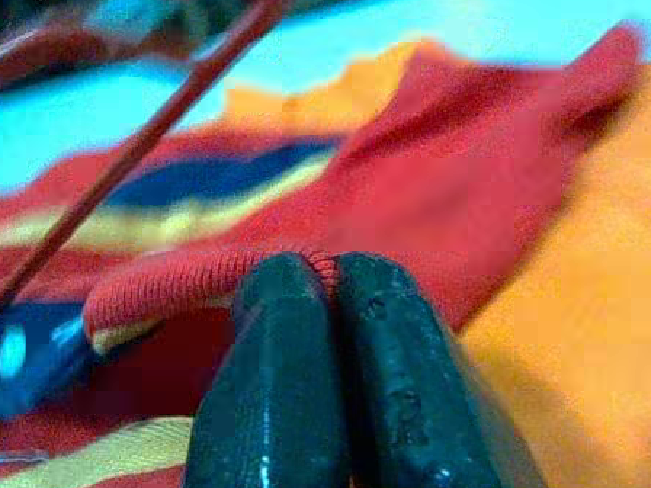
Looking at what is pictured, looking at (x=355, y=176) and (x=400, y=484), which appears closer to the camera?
(x=400, y=484)

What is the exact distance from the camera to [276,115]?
43.8 cm

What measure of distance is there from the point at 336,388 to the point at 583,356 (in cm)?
12.6

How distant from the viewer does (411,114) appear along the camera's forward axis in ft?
0.958

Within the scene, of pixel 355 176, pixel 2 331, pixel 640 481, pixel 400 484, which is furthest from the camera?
pixel 355 176

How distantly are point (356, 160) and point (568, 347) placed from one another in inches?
5.71

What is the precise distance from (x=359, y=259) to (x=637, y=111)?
0.645 ft

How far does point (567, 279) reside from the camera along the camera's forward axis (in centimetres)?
18.8

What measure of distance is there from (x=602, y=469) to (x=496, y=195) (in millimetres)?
97

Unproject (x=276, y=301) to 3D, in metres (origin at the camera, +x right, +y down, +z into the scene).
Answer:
(-0.006, 0.007, 0.075)

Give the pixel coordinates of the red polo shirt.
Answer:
(427, 199)

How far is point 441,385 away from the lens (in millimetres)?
63

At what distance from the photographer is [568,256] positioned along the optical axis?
194mm

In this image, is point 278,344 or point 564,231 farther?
point 564,231

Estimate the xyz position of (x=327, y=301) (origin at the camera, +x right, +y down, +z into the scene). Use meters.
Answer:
(0.000, 0.008, 0.080)

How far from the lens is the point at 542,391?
16.7 cm

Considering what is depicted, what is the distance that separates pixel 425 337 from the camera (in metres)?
0.069

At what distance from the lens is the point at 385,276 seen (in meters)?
0.082
